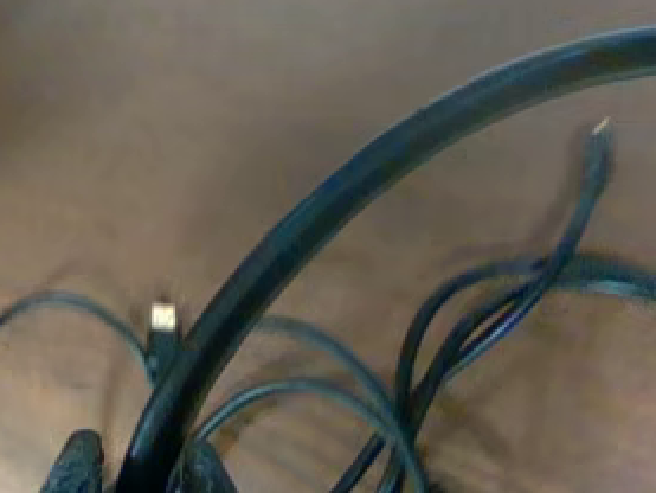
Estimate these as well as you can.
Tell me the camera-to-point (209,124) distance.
44.0 centimeters
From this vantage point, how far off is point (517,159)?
35.0 centimeters
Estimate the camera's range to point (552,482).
29.2 centimeters
